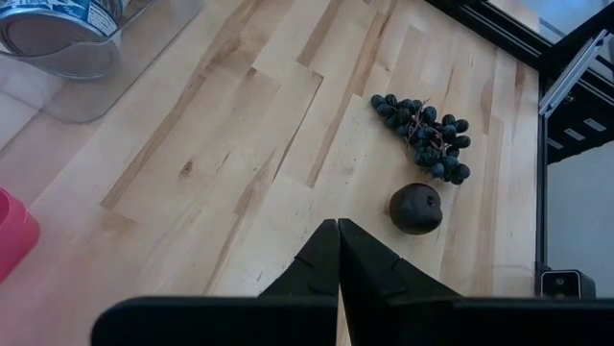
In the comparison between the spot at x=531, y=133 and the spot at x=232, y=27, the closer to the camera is the spot at x=232, y=27.
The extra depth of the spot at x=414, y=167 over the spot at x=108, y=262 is 5.6in.
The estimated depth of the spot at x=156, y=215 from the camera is 11.4in.
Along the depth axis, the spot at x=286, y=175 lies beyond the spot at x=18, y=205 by 5.3in.
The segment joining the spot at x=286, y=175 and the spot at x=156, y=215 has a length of 5.3in.
